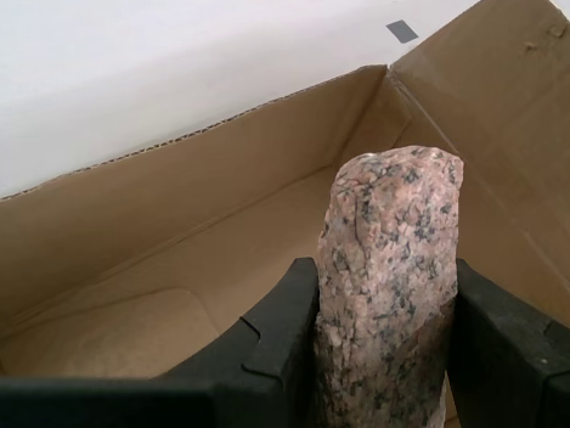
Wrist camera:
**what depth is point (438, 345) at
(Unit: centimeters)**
8.3 cm.

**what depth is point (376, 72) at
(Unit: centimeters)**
25.7 cm.

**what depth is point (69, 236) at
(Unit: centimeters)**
21.3 cm.

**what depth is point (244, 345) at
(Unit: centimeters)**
6.7 cm.

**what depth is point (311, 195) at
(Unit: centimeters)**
32.8 cm.

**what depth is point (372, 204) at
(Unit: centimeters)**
7.7 cm.

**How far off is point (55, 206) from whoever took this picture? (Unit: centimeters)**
18.7 cm.

